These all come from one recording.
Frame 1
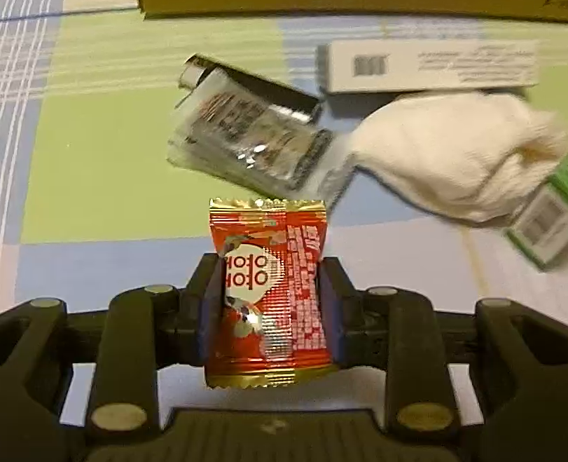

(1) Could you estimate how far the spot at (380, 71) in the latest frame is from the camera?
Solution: I'd estimate 25.7 centimetres.
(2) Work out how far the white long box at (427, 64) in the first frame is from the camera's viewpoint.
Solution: That's 25.8 centimetres.
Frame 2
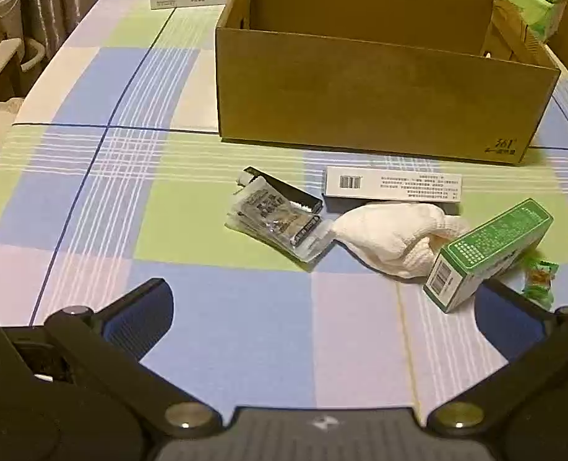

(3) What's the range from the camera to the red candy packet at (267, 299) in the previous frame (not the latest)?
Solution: 15.6 centimetres from the camera.
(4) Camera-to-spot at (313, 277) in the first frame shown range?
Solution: Roughly 15.8 centimetres.
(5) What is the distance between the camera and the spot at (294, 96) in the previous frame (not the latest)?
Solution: That's 27.8 centimetres.
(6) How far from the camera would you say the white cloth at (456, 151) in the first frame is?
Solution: The camera is 22.3 centimetres from the white cloth at (456, 151) in the first frame.
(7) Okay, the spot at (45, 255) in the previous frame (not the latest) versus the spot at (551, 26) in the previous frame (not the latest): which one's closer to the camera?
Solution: Going with the spot at (45, 255) in the previous frame (not the latest).
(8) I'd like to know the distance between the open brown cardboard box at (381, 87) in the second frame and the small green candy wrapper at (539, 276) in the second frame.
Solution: The distance is about 22.6 centimetres.
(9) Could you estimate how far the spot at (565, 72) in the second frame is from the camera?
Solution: 62.5 centimetres, roughly.
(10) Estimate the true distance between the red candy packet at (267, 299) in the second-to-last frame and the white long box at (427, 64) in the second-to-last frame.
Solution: About 16.9 centimetres.
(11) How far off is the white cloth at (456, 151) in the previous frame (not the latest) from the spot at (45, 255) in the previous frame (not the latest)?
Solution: My estimate is 19.7 centimetres.
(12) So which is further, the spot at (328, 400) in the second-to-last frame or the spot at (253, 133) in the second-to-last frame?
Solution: The spot at (253, 133) in the second-to-last frame is further.
